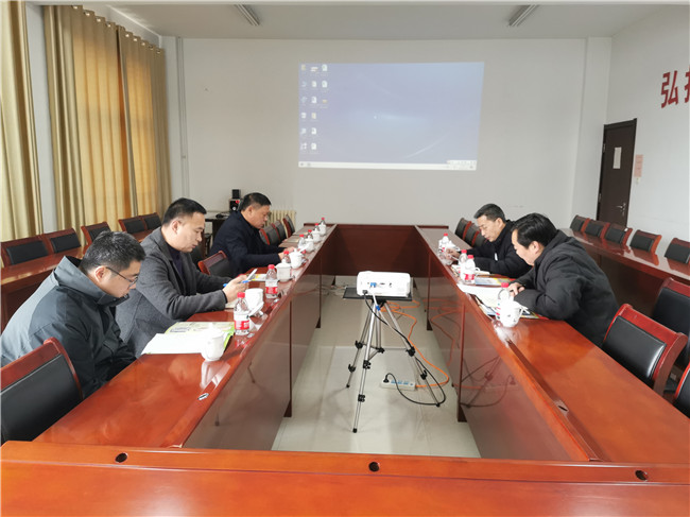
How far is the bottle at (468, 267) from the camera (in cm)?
328.1
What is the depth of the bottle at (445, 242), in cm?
427.2
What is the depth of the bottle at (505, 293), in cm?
248.3
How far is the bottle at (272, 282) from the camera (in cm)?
288.2
